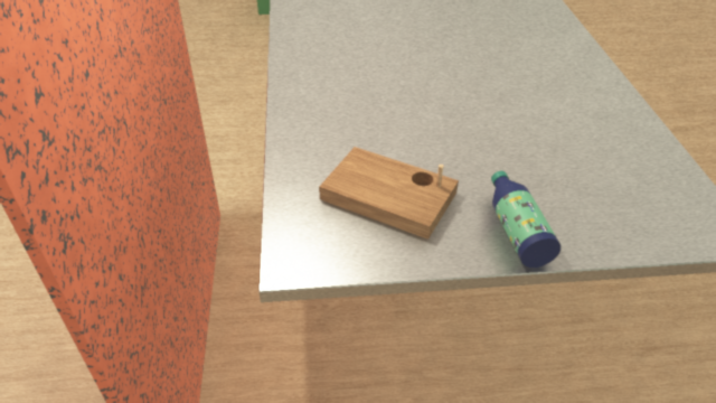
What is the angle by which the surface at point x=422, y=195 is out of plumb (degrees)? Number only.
90
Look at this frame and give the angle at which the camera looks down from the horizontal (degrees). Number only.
42
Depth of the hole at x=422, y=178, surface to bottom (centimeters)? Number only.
2.9
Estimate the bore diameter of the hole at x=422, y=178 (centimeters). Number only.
4.0
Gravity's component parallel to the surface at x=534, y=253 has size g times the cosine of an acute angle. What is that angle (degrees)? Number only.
0
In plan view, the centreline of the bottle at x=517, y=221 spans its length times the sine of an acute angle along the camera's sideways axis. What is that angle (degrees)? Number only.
11
